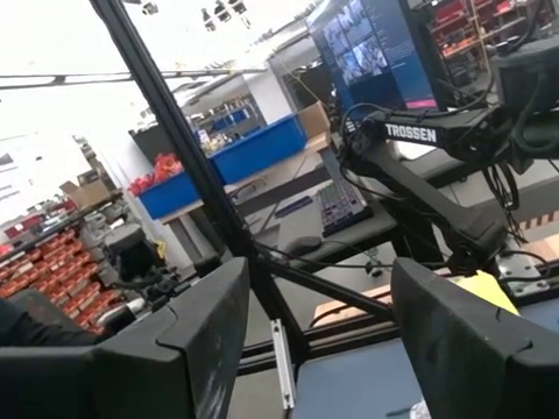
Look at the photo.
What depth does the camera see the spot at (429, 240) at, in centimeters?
96.9cm
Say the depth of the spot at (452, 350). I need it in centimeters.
7.5cm
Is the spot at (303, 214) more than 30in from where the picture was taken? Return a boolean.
true
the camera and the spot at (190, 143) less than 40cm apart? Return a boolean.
false
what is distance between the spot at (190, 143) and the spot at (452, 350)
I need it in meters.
0.593m
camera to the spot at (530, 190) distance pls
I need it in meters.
2.592m
